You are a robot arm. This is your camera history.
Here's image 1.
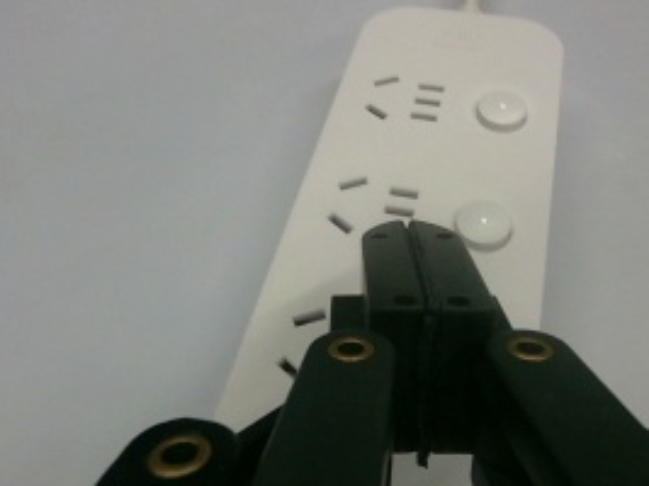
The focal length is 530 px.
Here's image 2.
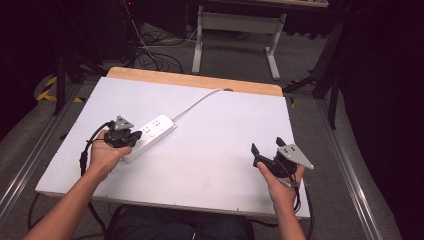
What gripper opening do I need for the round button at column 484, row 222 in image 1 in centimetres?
1.4 cm

